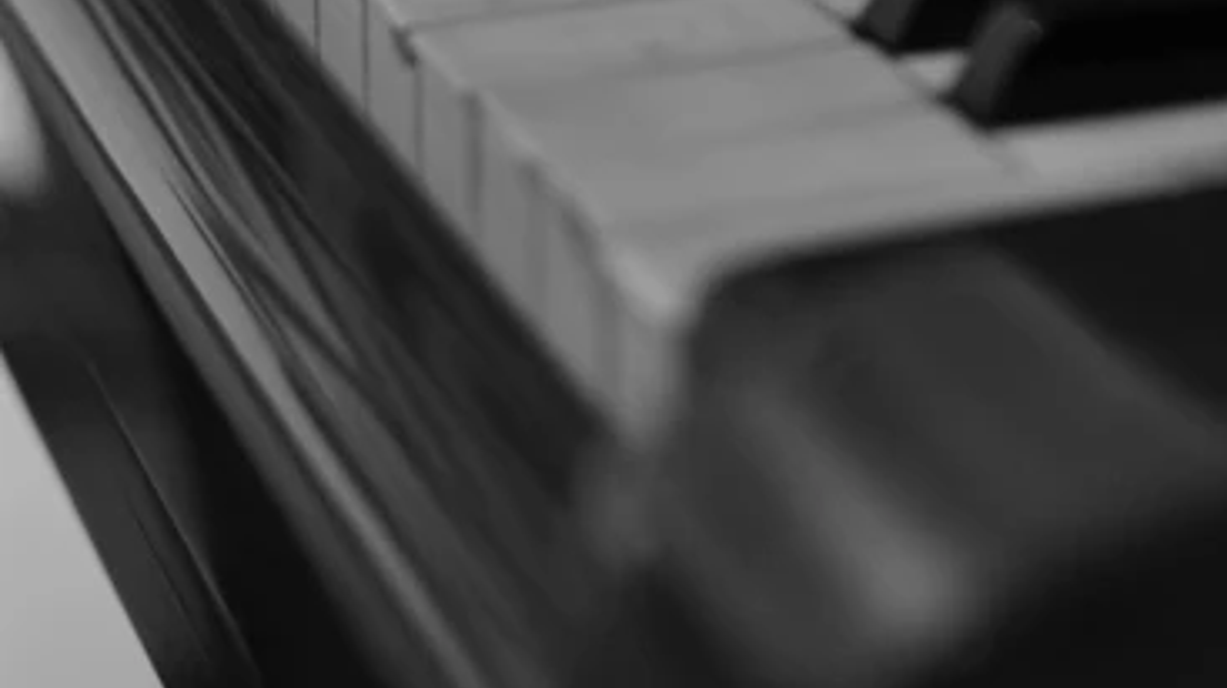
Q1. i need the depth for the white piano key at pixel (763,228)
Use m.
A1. 0.593 m.

